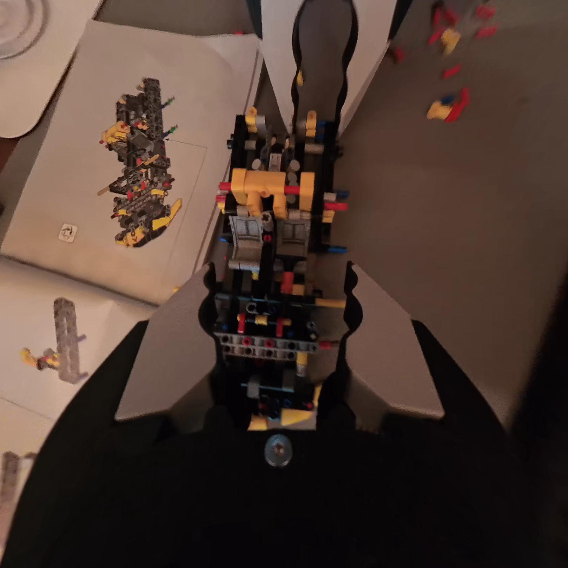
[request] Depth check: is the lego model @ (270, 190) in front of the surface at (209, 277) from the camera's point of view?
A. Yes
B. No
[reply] B
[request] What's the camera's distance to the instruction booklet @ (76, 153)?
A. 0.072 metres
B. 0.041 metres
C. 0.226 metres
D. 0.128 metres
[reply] C
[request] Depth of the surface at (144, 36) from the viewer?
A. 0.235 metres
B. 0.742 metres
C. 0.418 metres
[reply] A
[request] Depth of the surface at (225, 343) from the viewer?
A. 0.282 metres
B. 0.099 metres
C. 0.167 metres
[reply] C
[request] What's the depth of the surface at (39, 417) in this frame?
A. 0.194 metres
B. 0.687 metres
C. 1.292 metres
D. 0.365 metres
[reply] A
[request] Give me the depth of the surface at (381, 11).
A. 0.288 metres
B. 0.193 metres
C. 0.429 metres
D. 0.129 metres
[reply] D
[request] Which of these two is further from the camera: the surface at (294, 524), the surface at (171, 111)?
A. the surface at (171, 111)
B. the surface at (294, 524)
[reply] A
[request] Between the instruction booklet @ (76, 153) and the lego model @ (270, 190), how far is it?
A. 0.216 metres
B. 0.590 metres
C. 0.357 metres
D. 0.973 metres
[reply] A
